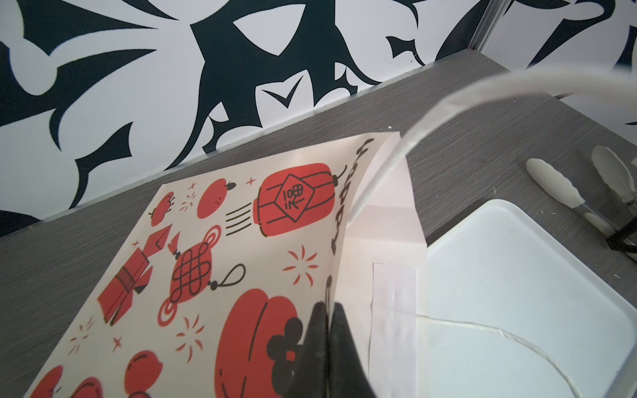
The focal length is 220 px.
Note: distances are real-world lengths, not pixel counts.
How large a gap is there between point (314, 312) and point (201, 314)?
0.124 meters

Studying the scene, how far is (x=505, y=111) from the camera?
483mm

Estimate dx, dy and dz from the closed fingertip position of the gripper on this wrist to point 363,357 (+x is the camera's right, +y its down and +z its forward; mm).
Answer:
(35, 96, 114)

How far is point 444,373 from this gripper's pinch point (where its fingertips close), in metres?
0.247

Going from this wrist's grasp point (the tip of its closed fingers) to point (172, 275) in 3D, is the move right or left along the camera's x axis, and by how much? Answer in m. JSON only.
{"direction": "left", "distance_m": 0.142}

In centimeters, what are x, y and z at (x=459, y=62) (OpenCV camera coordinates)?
(34.6, -31.2, 58.0)

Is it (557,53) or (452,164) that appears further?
(557,53)

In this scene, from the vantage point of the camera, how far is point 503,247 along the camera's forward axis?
12.70 inches

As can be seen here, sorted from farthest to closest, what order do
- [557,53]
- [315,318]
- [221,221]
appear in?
1. [557,53]
2. [221,221]
3. [315,318]

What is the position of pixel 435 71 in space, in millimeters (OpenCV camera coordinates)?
(270, -275, 554)

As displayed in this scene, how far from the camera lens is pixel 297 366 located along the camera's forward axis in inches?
2.56

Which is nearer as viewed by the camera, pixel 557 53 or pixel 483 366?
pixel 483 366

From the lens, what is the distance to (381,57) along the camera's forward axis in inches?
19.84

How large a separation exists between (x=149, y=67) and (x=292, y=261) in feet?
1.103

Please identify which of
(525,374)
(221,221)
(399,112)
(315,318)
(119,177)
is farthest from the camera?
(399,112)

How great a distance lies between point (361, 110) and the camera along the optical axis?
47.4 cm

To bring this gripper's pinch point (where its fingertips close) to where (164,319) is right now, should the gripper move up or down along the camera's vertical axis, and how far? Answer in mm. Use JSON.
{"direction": "down", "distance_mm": 49}

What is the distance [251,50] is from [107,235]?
1.110 feet

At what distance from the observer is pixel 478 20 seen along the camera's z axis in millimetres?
602

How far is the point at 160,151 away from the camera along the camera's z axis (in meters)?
0.383

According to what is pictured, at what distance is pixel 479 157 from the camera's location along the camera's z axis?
41.5cm

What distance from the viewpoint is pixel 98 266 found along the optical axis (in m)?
0.302

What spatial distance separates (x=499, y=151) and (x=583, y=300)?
0.807ft

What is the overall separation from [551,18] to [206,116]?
78.0 cm

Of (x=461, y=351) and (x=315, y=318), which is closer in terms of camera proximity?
(x=315, y=318)

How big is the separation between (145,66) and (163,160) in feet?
0.501

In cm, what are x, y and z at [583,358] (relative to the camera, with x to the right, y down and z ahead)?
(29.7, 18.4, 25.7)
